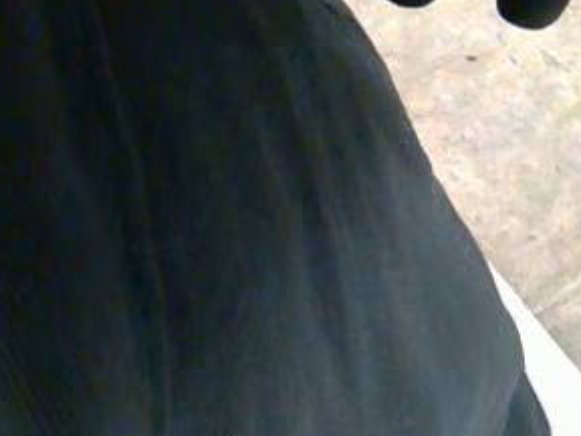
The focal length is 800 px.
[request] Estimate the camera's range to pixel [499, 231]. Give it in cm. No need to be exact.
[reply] 70
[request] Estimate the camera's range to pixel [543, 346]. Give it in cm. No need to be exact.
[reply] 59
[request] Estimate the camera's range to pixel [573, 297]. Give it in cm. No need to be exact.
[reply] 66
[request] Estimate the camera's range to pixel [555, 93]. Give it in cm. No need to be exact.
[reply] 70
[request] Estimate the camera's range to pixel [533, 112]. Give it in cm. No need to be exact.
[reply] 71
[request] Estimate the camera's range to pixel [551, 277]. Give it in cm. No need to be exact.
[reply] 67
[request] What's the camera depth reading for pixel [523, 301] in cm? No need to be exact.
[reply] 68
